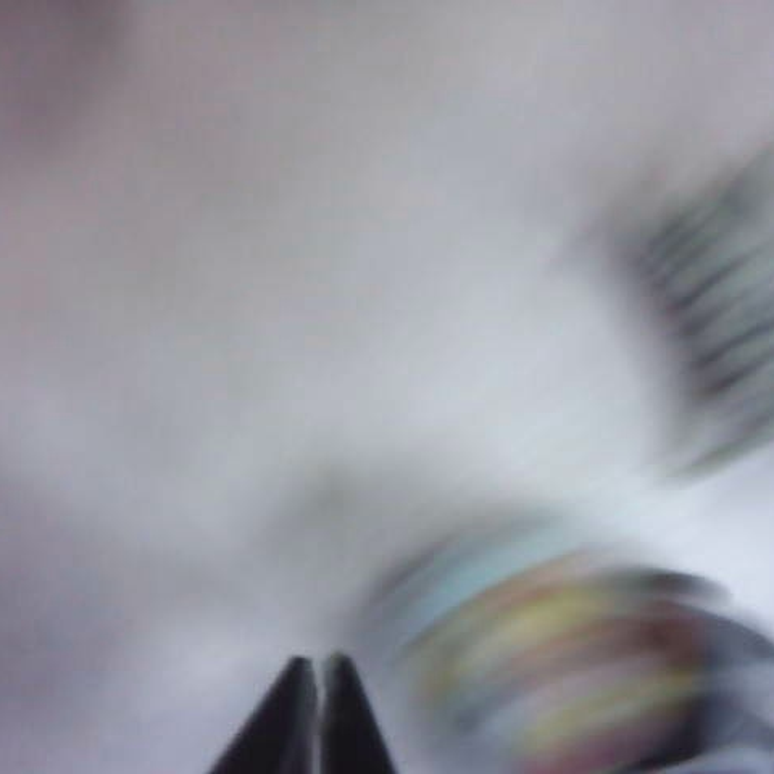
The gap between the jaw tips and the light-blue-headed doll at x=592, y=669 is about 0.050 m.
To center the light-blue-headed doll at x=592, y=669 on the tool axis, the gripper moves 0.042 m right and 0.020 m down.
